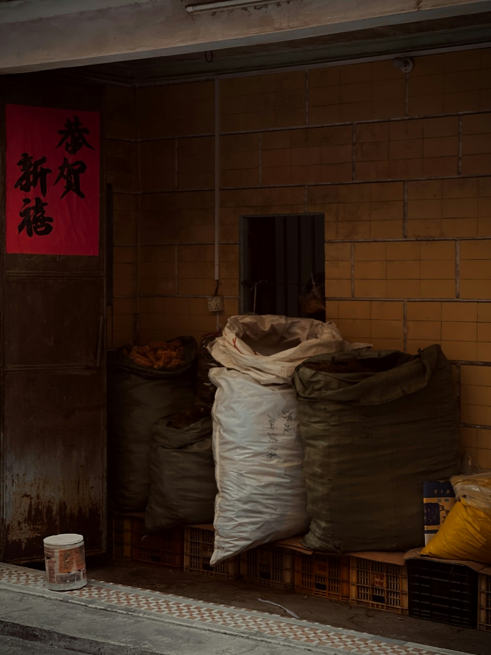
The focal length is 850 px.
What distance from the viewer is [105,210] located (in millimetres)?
4980

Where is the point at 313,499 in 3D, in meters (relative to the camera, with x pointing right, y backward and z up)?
(0.35, -4.36, -0.88)

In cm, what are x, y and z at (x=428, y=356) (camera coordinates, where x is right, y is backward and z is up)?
(95, -440, -15)

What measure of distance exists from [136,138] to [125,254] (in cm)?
80

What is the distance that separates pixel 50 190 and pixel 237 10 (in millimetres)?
1635

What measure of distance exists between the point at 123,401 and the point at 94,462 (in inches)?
18.2

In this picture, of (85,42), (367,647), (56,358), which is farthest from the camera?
(56,358)

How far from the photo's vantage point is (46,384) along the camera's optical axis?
4789 millimetres

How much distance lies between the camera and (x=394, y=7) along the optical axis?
3348 millimetres

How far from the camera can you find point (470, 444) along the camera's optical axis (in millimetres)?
4730

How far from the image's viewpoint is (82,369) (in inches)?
193

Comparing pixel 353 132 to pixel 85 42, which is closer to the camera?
pixel 85 42

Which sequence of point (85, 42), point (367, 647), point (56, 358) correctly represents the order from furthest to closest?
point (56, 358), point (85, 42), point (367, 647)

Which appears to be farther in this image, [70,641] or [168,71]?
[168,71]

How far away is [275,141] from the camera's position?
17.5ft

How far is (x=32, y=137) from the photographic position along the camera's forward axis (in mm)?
4727

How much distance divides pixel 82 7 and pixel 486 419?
9.81 ft

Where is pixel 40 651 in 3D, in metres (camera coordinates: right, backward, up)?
(-0.85, -3.54, -1.35)

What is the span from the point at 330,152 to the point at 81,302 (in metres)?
1.73

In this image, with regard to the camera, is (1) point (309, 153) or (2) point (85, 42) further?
(1) point (309, 153)

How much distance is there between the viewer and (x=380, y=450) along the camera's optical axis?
4.31 metres

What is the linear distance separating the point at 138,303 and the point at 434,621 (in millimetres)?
2925

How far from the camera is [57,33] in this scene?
414cm
